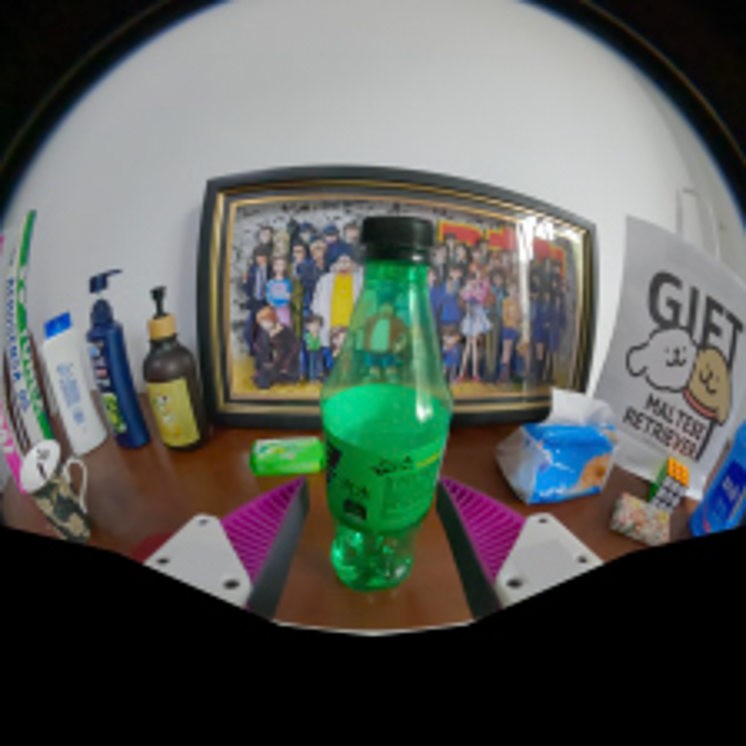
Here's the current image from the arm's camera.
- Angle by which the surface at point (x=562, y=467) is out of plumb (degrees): 22 deg
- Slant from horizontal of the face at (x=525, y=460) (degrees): 84 deg
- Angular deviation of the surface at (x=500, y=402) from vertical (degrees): 51 deg
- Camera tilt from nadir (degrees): 67 deg
